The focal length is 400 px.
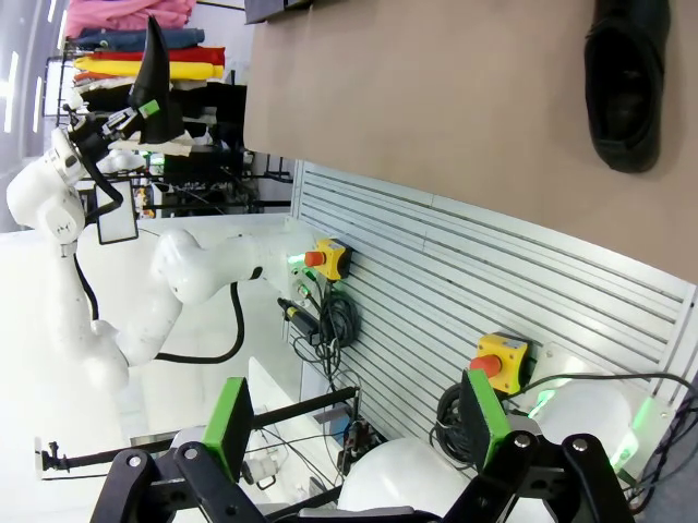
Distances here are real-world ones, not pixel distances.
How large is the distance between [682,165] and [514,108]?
21.4 cm

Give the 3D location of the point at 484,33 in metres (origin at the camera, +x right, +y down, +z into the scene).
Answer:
(0.178, -0.308, 0.430)

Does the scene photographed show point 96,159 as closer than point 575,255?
No

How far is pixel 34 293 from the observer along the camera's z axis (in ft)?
4.014

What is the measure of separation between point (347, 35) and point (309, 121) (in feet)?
0.663

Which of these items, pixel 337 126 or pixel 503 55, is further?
pixel 337 126

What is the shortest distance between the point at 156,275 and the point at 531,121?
2.589 ft

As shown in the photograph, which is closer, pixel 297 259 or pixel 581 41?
pixel 581 41

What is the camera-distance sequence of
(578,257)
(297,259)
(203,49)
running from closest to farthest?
(578,257), (297,259), (203,49)

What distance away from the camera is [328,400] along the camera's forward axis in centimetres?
73.1

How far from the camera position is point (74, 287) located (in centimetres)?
67.8

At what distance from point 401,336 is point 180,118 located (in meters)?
0.663

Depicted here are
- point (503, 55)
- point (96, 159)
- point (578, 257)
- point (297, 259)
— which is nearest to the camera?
point (503, 55)

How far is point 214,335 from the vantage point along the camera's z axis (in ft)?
6.745

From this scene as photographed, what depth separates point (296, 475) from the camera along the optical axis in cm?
106.7

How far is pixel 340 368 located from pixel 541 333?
1.935 feet

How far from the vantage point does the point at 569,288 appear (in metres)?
0.521

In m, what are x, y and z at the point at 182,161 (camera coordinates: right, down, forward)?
(-1.369, -0.897, 3.014)

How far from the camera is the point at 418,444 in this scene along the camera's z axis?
1.197ft

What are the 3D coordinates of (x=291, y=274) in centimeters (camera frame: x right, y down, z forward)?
(-14.4, 1.1, 101.4)

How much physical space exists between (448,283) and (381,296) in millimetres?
201

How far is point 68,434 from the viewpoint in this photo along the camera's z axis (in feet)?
4.524

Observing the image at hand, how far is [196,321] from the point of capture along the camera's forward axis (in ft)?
6.411
